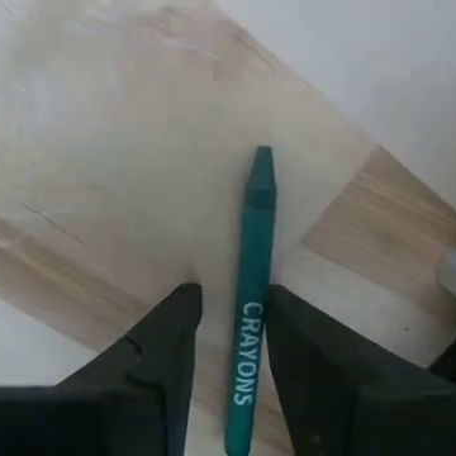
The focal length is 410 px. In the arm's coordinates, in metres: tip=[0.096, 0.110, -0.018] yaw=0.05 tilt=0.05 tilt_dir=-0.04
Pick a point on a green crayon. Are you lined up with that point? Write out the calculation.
Green crayon: at (247, 298)
Spot straight below the gripper: (229, 302)
Offset right in the image ~ 0.003 m
Offset up in the image ~ 0.005 m
Image right, in the arm's axes = (cos(yaw), sin(yaw)) = (cos(0.05), sin(0.05)) = (0.999, 0.050)
Image up, in the arm's axes = (-sin(yaw), cos(yaw)) = (-0.050, 0.999)
Move = offset right * image right + offset up * image up = 0.003 * (0.999, 0.050) + 0.005 * (-0.050, 0.999) = (0.003, 0.005) m
New position = tip + move = (0.096, 0.110) + (0.003, 0.005) = (0.099, 0.115) m
Length of the move = sqrt(0.003**2 + 0.005**2) = 0.006 m
Lined up (within 0.02 m)? 0.006 < 0.02, so yes
